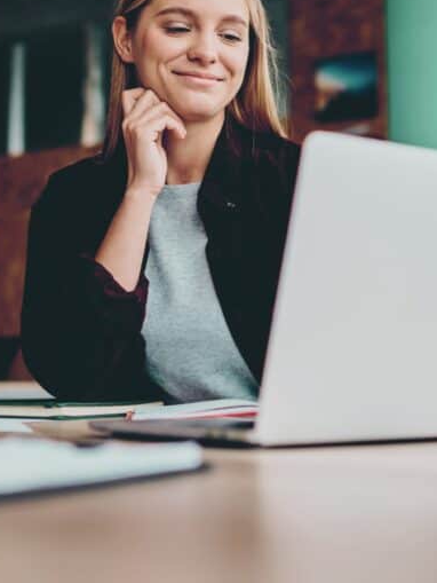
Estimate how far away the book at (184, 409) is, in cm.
116.6
